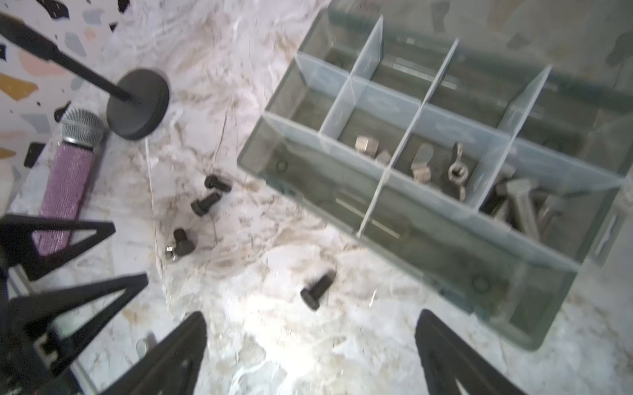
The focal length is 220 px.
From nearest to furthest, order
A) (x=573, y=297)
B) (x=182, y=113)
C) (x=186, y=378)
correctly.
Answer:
(x=186, y=378)
(x=573, y=297)
(x=182, y=113)

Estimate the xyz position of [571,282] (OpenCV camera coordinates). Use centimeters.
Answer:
(18.4, 5.7, 15.6)

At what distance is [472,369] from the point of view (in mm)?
65

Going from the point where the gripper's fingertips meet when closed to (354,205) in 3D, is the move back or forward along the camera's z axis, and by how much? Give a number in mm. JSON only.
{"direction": "forward", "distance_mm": 156}

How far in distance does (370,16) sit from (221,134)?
22.8cm

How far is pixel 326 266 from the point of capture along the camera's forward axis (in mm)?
249

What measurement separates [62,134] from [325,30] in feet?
1.368

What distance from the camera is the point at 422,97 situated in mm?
250

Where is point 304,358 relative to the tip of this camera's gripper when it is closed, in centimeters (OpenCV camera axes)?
(-0.8, 11.3, 14.3)

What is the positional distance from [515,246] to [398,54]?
0.213 m

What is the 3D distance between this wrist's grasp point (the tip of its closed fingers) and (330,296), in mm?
157

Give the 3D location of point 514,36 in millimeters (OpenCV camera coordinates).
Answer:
(220, -161, 240)

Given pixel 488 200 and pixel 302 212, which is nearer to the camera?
pixel 488 200

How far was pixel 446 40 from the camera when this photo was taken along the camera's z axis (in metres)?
0.207

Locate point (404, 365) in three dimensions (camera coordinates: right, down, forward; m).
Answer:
(0.090, 0.153, 0.214)

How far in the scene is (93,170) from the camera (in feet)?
1.222

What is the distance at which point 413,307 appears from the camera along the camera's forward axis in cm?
22.0

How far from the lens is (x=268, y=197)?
0.282 metres

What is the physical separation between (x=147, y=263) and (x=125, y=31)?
0.405m

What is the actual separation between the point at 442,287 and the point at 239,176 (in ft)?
0.825

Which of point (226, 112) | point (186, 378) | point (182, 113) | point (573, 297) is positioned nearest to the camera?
point (186, 378)

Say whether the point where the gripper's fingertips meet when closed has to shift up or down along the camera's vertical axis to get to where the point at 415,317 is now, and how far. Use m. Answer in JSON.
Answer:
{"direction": "down", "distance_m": 0.061}

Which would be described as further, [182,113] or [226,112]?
[182,113]

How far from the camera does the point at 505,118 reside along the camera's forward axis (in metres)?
0.217

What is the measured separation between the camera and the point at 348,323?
0.233 m

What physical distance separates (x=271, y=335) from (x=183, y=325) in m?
0.197

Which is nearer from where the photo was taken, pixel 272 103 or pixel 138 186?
pixel 272 103
